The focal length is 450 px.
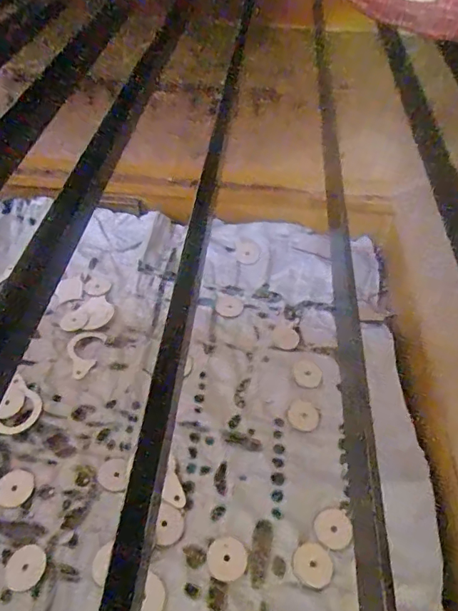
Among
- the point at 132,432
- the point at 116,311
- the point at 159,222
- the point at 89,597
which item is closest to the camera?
the point at 89,597

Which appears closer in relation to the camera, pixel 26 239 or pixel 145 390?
pixel 145 390

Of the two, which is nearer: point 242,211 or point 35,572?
point 35,572

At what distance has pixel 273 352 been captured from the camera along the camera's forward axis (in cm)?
50.3

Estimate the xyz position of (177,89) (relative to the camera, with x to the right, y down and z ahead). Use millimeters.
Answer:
(-62, -257, 539)

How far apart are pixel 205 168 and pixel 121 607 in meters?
0.470

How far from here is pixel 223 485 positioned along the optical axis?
0.398 meters

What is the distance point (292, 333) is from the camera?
0.522 m

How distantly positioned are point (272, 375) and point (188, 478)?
0.138 meters

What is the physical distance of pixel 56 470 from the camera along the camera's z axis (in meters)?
0.412

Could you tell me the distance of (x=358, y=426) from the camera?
442 millimetres

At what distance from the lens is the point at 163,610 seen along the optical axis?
1.128 ft

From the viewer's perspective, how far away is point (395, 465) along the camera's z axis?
0.406m

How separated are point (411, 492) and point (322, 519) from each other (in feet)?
0.259

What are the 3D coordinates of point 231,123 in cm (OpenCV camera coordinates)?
(0.3, -22.5, 56.0)

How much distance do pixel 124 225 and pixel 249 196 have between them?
0.560 feet

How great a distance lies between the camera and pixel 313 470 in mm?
419

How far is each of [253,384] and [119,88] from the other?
1.221 feet

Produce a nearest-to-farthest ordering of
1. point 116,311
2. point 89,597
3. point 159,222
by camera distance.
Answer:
point 89,597 < point 116,311 < point 159,222

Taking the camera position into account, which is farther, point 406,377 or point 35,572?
point 406,377

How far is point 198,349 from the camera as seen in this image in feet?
1.630

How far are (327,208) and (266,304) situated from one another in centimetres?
15.1

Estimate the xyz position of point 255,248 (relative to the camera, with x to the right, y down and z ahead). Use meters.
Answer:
(0.036, -0.076, 0.602)
